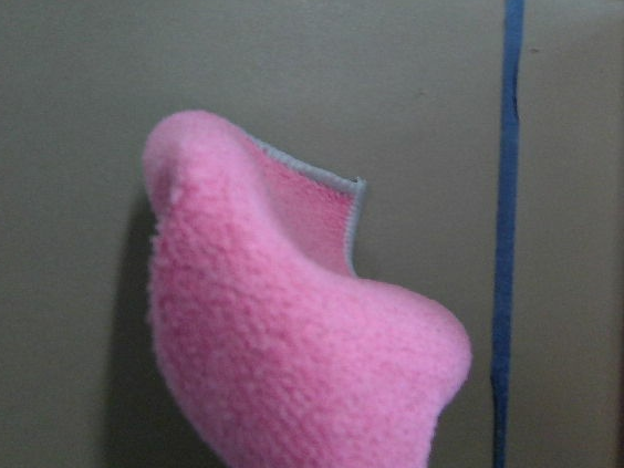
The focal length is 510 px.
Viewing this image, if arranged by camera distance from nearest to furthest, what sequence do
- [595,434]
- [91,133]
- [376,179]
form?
1. [91,133]
2. [376,179]
3. [595,434]

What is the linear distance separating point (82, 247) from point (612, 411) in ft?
0.851

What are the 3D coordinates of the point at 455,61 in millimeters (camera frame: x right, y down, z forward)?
(67, -81, 239)

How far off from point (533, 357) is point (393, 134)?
0.126 meters

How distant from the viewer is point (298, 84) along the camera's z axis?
224mm

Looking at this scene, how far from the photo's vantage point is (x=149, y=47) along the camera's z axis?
0.691 feet

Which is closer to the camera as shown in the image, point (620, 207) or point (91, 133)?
point (91, 133)

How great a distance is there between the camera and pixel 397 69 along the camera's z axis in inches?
9.18

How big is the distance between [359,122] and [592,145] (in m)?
0.120

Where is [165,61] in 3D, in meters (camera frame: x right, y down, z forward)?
(-0.061, -0.072, 0.212)

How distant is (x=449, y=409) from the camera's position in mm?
238

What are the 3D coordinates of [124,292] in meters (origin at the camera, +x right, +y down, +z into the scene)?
(-0.077, 0.024, 0.209)

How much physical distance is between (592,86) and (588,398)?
15.4 cm

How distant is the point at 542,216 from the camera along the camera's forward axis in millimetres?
248

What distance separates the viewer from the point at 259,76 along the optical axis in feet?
0.722

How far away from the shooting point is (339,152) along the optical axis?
227 millimetres

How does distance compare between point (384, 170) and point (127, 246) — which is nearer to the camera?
point (127, 246)

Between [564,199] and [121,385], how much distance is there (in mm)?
220

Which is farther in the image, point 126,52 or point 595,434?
point 595,434

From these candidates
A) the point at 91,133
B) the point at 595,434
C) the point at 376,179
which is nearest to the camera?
the point at 91,133

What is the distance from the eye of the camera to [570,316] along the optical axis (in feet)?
0.823

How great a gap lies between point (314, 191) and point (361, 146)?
0.032 metres

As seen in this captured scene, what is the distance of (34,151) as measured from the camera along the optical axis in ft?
0.662
